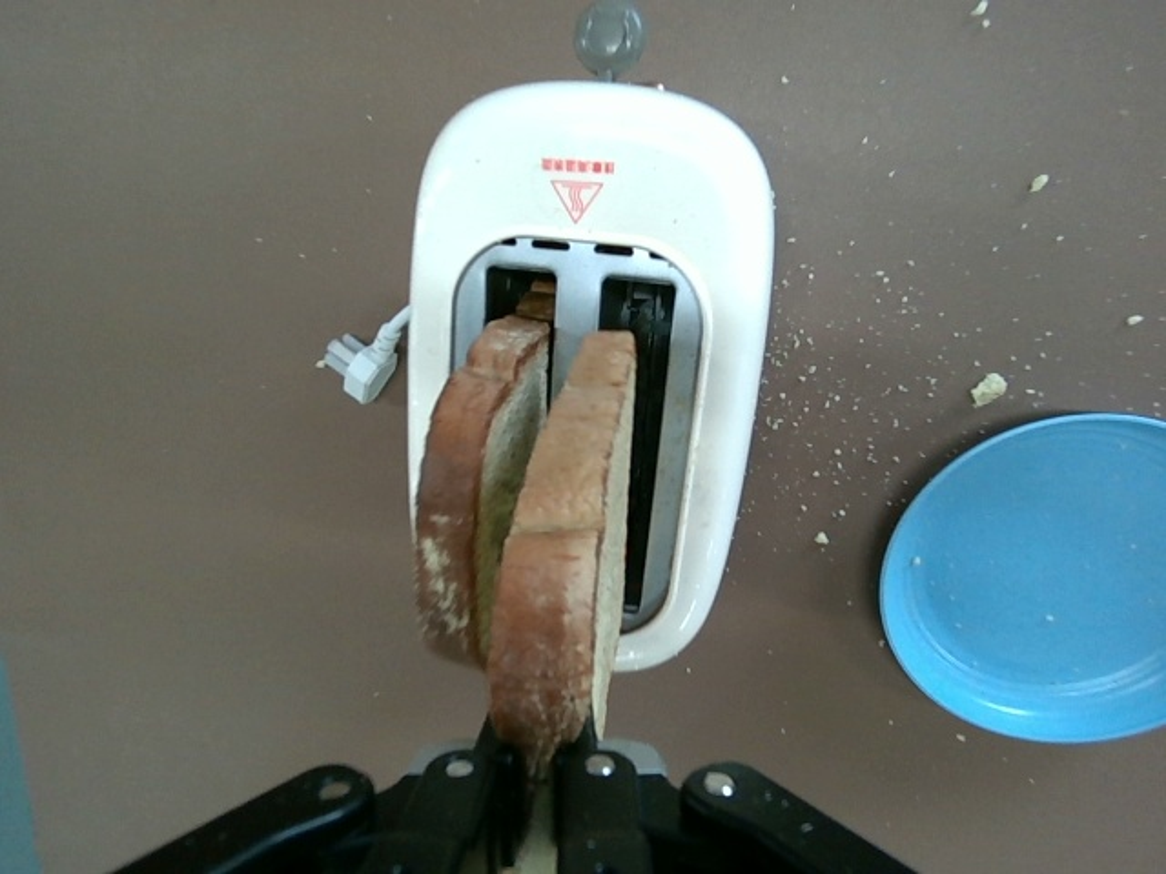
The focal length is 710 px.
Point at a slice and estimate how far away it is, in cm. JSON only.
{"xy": [487, 419], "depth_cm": 19.7}
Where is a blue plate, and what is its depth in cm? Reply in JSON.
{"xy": [1026, 559], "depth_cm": 39.9}
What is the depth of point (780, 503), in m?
0.42
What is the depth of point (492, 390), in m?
0.20
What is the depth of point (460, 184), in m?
0.24
